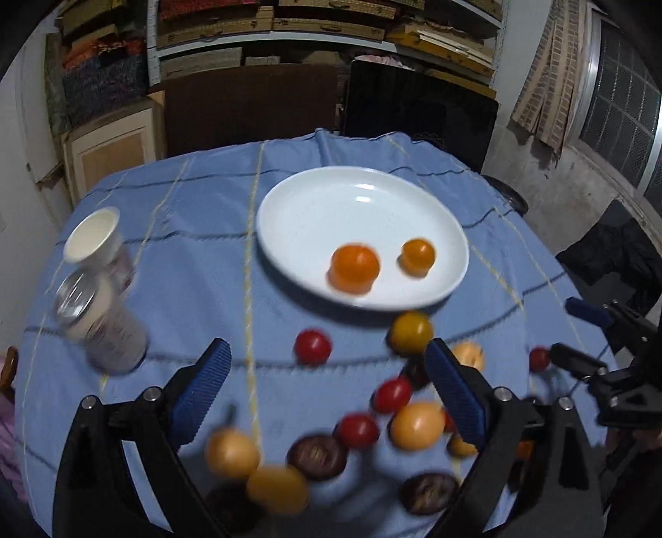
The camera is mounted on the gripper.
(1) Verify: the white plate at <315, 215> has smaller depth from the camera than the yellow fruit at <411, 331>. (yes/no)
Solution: no
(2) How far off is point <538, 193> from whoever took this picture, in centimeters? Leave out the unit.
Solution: 107.3
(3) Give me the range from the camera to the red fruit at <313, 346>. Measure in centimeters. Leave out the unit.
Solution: 19.2
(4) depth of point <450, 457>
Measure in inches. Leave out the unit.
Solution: 6.1
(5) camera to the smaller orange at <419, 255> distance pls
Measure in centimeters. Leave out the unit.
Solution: 25.6
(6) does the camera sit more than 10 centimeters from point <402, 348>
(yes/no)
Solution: yes
